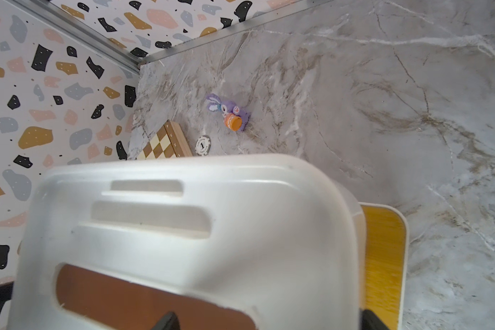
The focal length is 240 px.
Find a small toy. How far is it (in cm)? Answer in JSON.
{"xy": [236, 117], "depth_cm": 41.3}
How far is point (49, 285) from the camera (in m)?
0.146
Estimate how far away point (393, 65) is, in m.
0.330
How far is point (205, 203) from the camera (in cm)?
9.7
